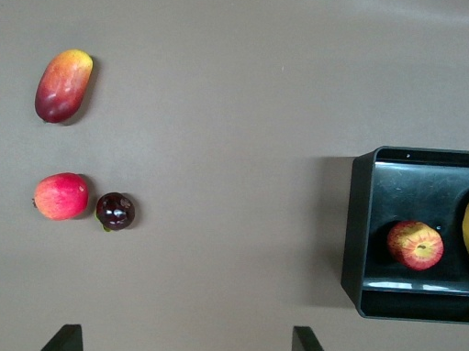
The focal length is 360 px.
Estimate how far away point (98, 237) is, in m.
0.60
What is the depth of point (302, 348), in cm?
13.2
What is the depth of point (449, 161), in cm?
56.2
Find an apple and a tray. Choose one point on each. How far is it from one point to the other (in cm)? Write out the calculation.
Apple: pixel (415, 245), depth ≈ 52.2 cm
Tray: pixel (425, 185), depth ≈ 58.0 cm
Difference in the image plane ≈ 10.5 cm
Depth difference = 58.0 - 52.2 = 5.8 cm
Straight-line distance = sqrt(difference in the image plane^2 + depth difference^2) = sqrt(10.5^2 + 5.8^2) = 12.0 cm
